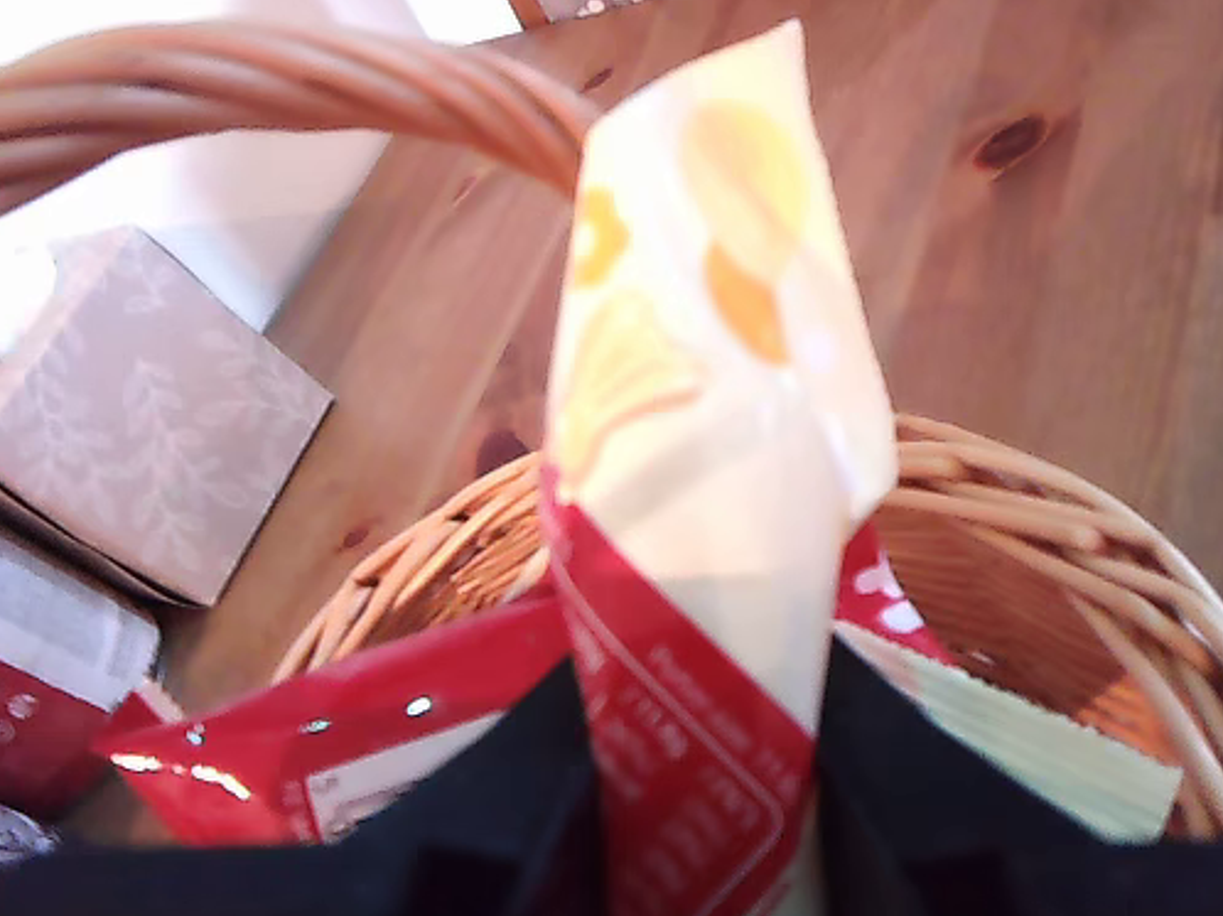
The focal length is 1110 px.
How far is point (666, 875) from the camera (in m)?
0.094
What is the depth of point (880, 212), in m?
0.429
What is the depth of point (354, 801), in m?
0.123
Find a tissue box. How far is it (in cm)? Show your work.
Pixel: (141, 413)
Edge pixels: (11, 351), (274, 504)
Span in the image = sqrt((274 - 11)^2 + (504 - 351)^2) = 304 px
True span ≈ 12.5 cm
Depth = focal length * true span / span in the image = 1110 * 12.5 / 304 = 45.6 cm
